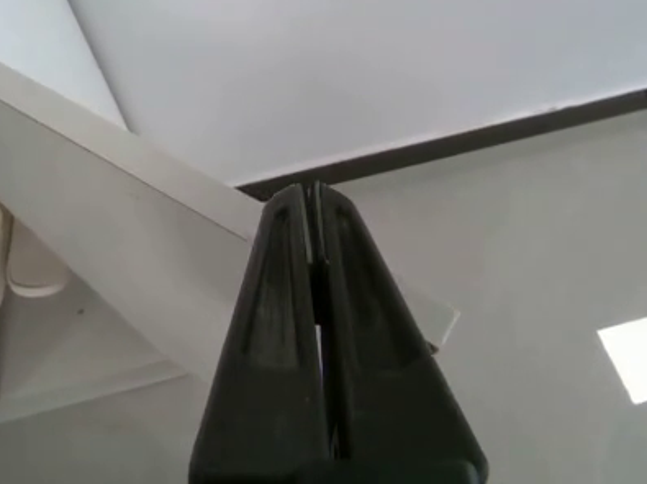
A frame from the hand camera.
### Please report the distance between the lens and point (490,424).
83.7cm from the camera.

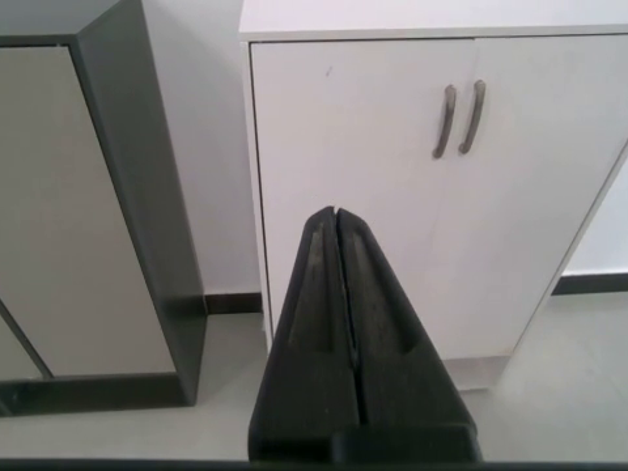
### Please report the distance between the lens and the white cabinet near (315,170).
52.3cm from the camera.

